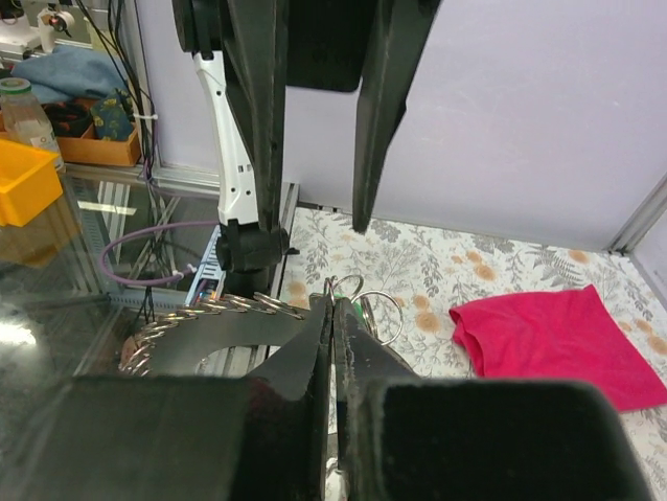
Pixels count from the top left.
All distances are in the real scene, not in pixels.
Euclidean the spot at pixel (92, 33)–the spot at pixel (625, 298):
132.1 cm
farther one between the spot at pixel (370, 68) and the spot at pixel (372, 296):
the spot at pixel (372, 296)
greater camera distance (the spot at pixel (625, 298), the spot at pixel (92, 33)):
the spot at pixel (92, 33)
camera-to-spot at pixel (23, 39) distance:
108.0 cm
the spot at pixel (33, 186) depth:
64.8 cm
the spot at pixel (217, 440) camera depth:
3.1 cm
